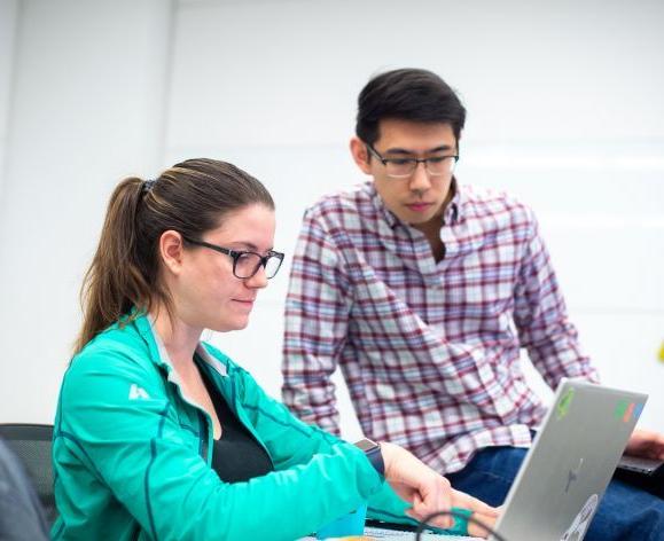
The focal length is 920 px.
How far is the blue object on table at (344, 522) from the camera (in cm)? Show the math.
Endpoints: (316, 537), (366, 513)
Real size ≈ 8.2 cm
Apparent size = √((366 - 316)² + (537 - 513)²) = 55 px
Distance from the camera = focal length × real size / apparent size = 920 × 8.2 / 55 = 137.2 cm
